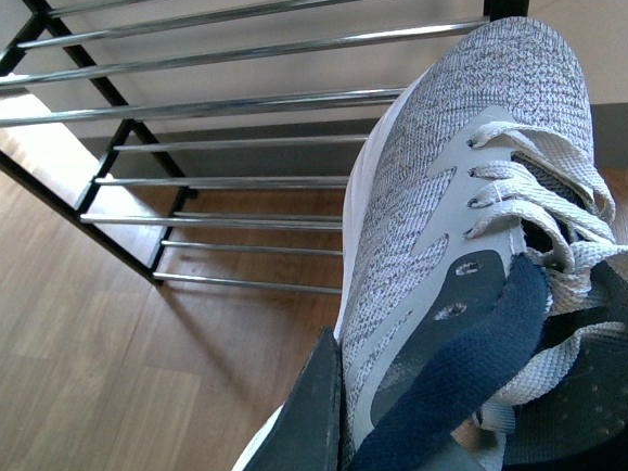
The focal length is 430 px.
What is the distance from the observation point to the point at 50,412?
68.0cm

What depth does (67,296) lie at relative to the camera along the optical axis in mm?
795

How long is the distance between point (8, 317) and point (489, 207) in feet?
3.148

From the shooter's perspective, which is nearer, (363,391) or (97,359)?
(363,391)

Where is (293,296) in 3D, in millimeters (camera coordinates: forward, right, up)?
(673, -32, -96)

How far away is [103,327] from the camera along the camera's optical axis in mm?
737

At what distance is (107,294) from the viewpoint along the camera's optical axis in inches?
30.42

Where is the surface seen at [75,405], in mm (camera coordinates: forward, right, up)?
(676, -380, -271)

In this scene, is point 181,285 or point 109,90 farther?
point 181,285

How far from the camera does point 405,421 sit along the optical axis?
6.1 centimetres

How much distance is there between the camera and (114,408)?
654 mm

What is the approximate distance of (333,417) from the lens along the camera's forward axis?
0.224 feet

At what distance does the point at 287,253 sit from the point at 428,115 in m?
0.575

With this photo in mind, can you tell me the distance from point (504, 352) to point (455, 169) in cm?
5.9

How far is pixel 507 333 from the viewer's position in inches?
2.46

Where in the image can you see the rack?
(236, 107)

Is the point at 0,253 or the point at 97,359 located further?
the point at 0,253

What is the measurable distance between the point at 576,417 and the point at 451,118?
8.7 cm
